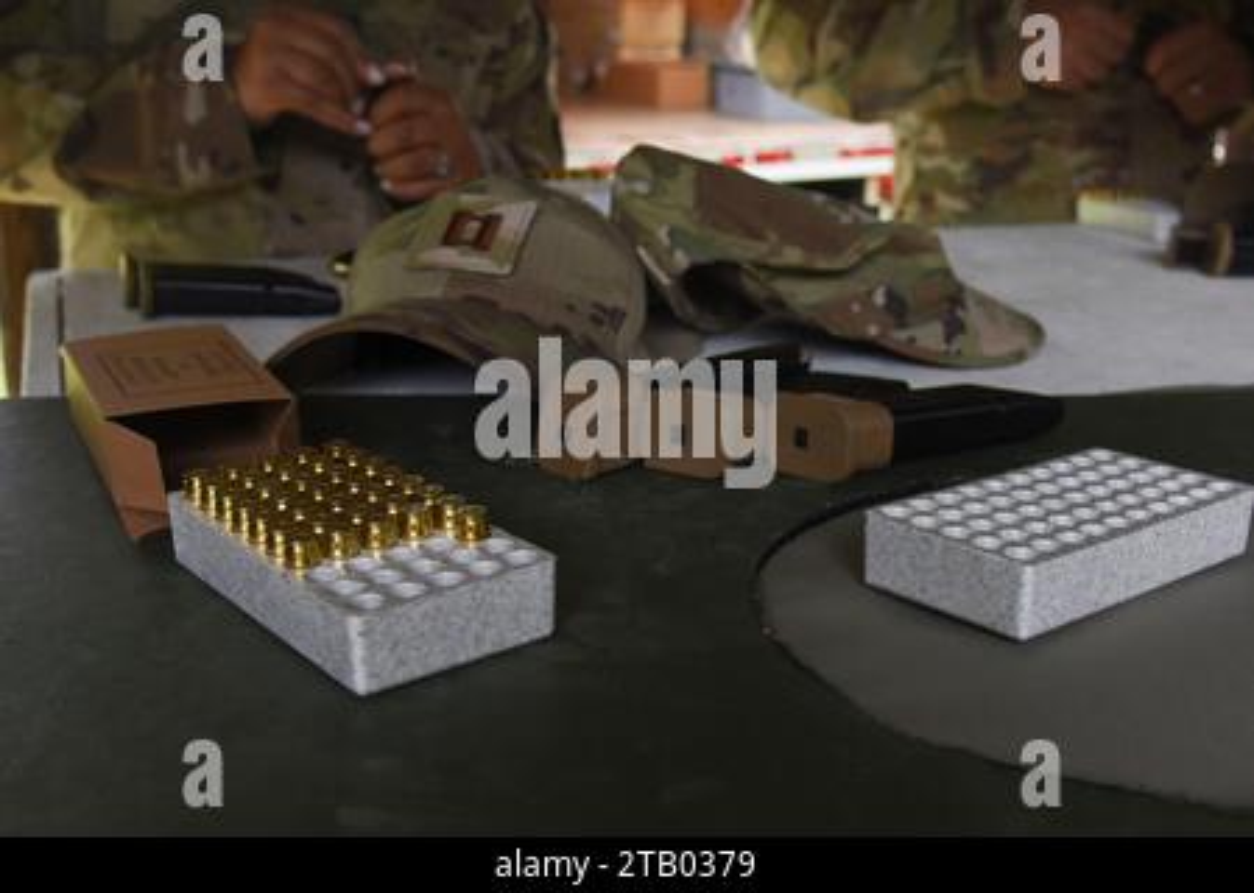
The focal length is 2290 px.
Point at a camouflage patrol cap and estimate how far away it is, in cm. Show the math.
Position in the image: (805, 263)
Edge pixels: (615, 196), (1040, 341)
Span in the image = √((1040 − 615)² + (341 − 196)²) = 449 px
Actual span ≈ 21.2 cm
Distance from the camera = focal length × actual span / span in the image = 2290 × 21.2 / 449 = 108.1 cm
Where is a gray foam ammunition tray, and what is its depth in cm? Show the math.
Position in the image: (381, 601)
Edge pixels: (180, 562), (551, 618)
Span in the image = √((551 − 180)² + (618 − 562)²) = 375 px
Actual span ≈ 11.4 cm
Distance from the camera = focal length × actual span / span in the image = 2290 × 11.4 / 375 = 69.6 cm
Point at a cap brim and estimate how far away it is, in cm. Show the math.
Position in the image: (967, 333)
Edge pixels: (875, 341), (1043, 330)
Span in the image = √((1043 − 875)² + (341 − 330)²) = 168 px
Actual span ≈ 8.0 cm
Distance from the camera = focal length × actual span / span in the image = 2290 × 8.0 / 168 = 109.0 cm
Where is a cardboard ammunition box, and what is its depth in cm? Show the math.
Position in the image: (171, 411)
Edge pixels: (74, 419), (294, 403)
Span in the image = √((294 − 74)² + (419 − 403)²) = 221 px
Actual span ≈ 8.2 cm
Distance from the camera = focal length × actual span / span in the image = 2290 × 8.2 / 221 = 85.0 cm
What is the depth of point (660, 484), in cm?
86.0
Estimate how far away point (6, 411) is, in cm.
95.2
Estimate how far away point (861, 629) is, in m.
0.728
